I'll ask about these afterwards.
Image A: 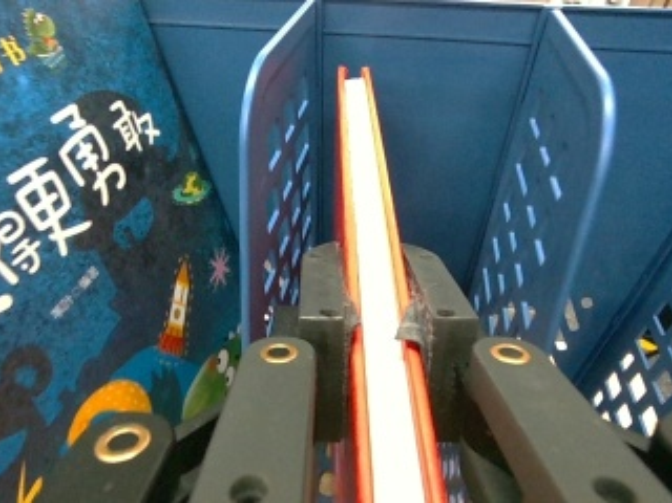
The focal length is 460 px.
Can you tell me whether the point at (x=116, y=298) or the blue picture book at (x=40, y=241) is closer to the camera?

the blue picture book at (x=40, y=241)

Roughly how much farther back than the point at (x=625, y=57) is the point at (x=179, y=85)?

approximately 3.4cm

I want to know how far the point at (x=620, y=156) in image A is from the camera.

approximately 18.4cm

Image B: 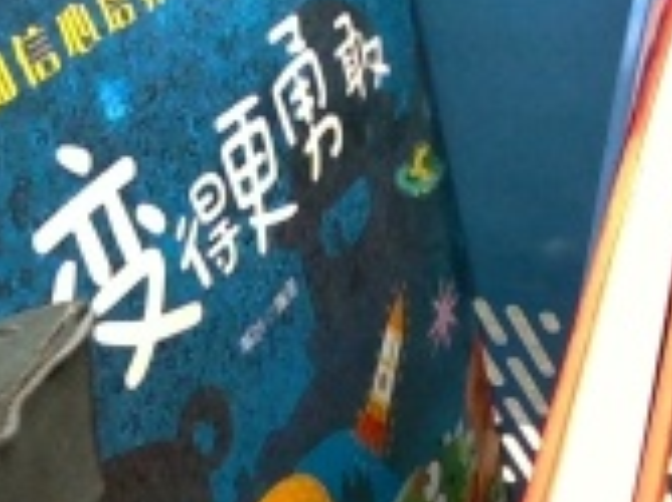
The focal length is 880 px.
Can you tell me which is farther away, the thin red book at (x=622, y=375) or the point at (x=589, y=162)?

the point at (x=589, y=162)

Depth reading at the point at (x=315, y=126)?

approximately 18.9cm

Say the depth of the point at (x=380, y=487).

approximately 22.6cm

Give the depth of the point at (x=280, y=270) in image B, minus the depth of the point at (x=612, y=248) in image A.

-3.6cm

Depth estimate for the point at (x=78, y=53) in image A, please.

approximately 14.6cm

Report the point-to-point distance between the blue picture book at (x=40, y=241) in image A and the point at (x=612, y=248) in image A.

approximately 23.3cm

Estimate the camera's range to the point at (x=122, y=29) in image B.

approximately 13.7cm

